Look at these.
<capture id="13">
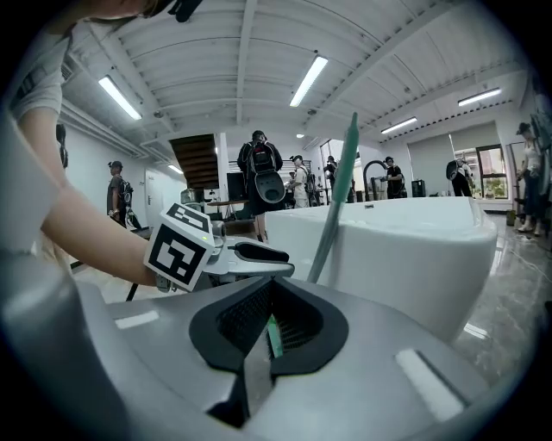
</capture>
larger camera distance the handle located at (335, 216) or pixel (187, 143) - pixel (187, 143)
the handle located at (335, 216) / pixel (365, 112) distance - 14 feet
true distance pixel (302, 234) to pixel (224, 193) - 11 feet
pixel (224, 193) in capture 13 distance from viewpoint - 11 feet
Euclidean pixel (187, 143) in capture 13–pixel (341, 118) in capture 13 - 14 feet
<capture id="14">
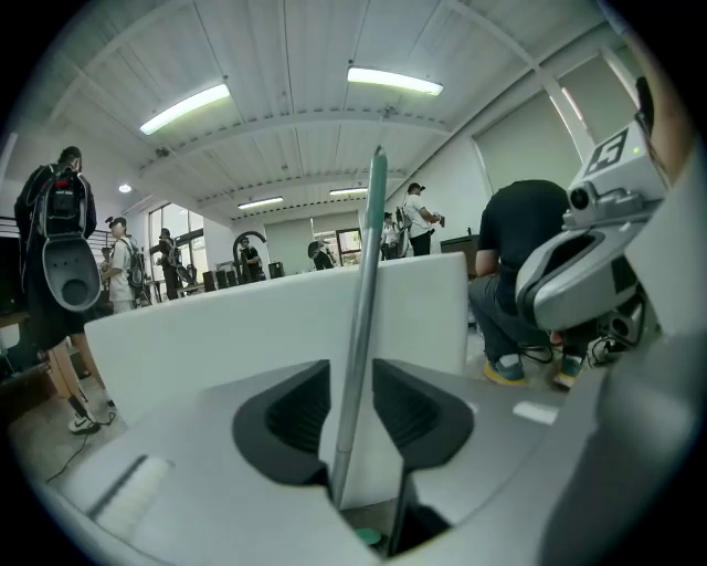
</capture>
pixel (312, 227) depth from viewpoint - 15 feet
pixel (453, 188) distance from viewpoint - 9 feet
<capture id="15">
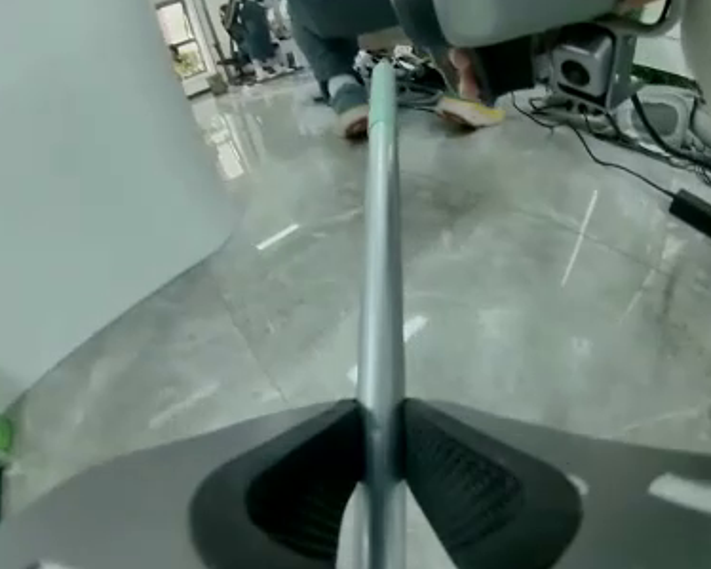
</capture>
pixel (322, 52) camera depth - 2 feet
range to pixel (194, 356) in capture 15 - 1 foot
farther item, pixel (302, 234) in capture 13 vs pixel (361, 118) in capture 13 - pixel (361, 118) in capture 13
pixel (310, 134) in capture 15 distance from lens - 3 feet
